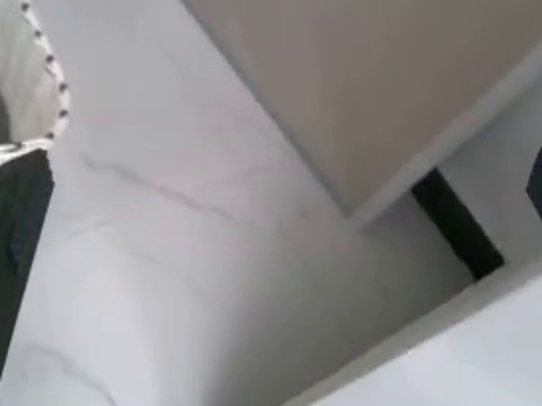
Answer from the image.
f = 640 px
Where along the depth axis is point column 221, row 79, counting from the camera? 1.37 metres
Depth to point column 205, row 164, please. 1.24 metres
Please determine how far apart point column 292, row 154 and point column 221, row 79 are. 0.22 metres
From this vantage point, how far off is point column 387, row 304? 1.27 metres
